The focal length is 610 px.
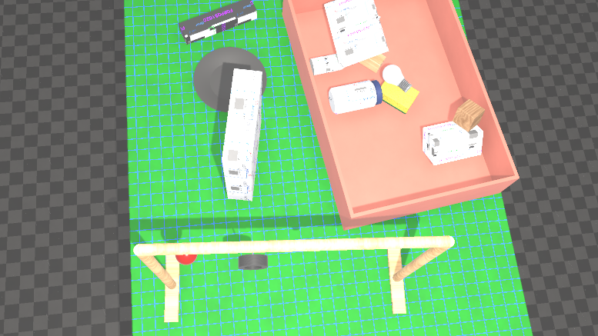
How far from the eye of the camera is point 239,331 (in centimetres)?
134.5

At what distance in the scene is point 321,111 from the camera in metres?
1.399

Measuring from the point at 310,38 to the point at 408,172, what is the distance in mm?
435

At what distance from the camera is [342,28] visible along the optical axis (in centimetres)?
151.2

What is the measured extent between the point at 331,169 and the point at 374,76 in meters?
0.306

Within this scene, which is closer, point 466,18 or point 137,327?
point 137,327

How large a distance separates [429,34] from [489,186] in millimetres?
469

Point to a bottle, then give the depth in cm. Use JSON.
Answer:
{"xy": [325, 64], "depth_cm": 152.5}

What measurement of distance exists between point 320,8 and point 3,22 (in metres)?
1.607

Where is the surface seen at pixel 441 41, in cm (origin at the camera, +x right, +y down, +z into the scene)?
(37.6, -33.6, 161.4)

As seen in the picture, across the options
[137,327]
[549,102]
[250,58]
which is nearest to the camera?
[137,327]

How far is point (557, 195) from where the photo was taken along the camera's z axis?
2477mm

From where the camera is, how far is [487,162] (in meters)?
1.501

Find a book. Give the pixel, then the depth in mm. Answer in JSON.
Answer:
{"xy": [355, 28], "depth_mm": 1499}

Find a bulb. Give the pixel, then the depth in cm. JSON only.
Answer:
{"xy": [395, 77], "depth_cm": 148.6}

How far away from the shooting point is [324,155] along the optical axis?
1466 mm

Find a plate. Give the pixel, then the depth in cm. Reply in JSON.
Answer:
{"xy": [220, 74], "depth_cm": 153.9}

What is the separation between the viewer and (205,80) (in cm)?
152.6

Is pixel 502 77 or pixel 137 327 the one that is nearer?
pixel 137 327

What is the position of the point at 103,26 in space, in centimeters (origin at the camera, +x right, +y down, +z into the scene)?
(-82.4, -59.7, 258.6)

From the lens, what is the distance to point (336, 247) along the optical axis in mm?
995
